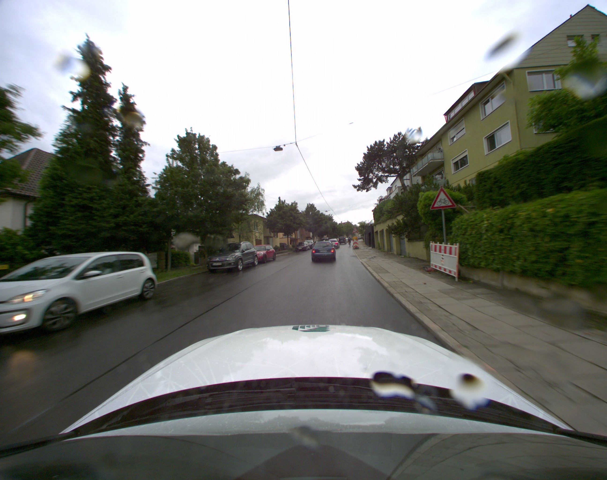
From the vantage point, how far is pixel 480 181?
713 cm

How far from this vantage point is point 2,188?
5.29 m

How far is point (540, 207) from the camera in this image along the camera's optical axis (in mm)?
4360

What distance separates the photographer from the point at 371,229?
29.9 meters

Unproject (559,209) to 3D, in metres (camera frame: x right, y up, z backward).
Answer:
(4.36, 0.50, -3.93)

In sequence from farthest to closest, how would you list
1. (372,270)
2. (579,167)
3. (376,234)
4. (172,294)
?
(376,234)
(372,270)
(172,294)
(579,167)

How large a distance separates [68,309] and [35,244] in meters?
12.7

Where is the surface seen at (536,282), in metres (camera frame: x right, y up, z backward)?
(4.61, -0.86, -4.57)

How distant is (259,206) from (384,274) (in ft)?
78.5

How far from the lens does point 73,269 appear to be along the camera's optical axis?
16.2ft

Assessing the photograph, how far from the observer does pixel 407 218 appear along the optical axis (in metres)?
13.0

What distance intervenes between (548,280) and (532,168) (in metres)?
2.68

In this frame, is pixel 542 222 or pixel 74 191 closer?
pixel 542 222

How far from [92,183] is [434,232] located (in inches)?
658

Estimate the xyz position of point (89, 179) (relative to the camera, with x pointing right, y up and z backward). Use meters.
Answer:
(-11.32, 3.04, -11.77)

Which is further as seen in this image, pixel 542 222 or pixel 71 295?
pixel 71 295

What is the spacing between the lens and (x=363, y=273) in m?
9.39

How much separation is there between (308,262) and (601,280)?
12.7m

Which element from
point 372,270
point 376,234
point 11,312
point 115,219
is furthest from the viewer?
point 376,234

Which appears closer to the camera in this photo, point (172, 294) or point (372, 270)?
point (172, 294)

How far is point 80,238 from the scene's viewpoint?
1124 centimetres

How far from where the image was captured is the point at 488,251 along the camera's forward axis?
5.74 m

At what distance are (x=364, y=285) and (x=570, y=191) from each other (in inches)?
191
